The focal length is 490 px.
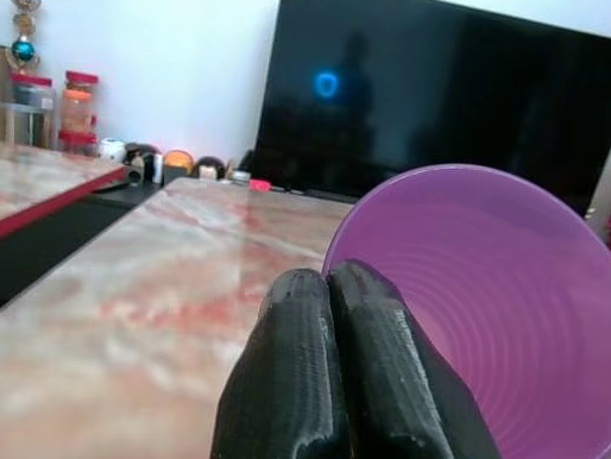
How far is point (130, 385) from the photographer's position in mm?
273

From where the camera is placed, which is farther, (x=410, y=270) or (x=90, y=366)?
(x=90, y=366)

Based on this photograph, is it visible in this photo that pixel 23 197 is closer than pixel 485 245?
No

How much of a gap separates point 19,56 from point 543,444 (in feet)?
5.927

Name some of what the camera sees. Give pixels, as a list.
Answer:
- television [438, 98]

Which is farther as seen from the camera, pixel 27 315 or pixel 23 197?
pixel 23 197

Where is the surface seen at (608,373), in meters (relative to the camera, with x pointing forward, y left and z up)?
(0.120, -0.075, -0.036)

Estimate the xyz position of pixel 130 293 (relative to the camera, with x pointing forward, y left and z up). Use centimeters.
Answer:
(39.0, 14.5, -5.3)

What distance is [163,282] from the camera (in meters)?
0.424

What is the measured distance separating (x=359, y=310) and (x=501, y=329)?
9.5 centimetres

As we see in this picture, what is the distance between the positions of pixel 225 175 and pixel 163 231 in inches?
40.73

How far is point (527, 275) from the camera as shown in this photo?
5.68 inches

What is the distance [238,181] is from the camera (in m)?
1.568

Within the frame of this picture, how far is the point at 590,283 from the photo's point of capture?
13.0 centimetres

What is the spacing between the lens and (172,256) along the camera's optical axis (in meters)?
0.494

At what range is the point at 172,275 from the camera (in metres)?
0.444

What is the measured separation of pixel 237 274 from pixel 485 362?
13.79 inches

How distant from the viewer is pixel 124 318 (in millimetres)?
347
